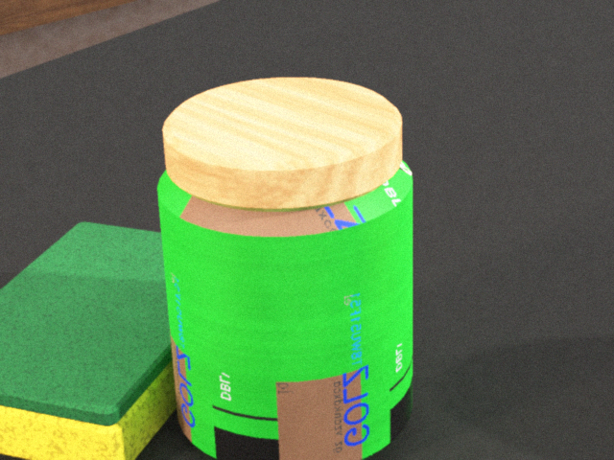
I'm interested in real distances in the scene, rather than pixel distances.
Q: Could you work out the distance between point column 15, row 40 and point column 177, row 262? Tell me briefly.
A: roughly 319.1 centimeters
Q: Depth reading at the jar at pixel column 289, row 269? Tell me briefly.
A: Maybe 37.5 centimeters.
Q: Identify the one closer to the camera: point column 205, row 367 or point column 583, row 144. Tell me briefly.
A: Point column 205, row 367 is nearer.
Q: how far is it point column 583, row 144 to the jar at pixel column 289, row 269
Tell me briefly.
A: ~29.3 centimeters
Q: As seen in the photo, which lies farther from the camera: point column 177, row 262 or point column 9, row 264? Tell me briefly.
A: Point column 9, row 264 is the farther one.
Q: Estimate how far from the lens point column 427, row 329 is. Tell me briefly.
A: 48.8 centimeters or so.
Q: For point column 15, row 40 and point column 317, row 240, which is farther from the camera? Tell me briefly.
A: Point column 15, row 40 lies farther out.
Q: distance between point column 317, row 240 and point column 205, row 367? Tell me briefly.
A: I'd say 5.6 centimeters.
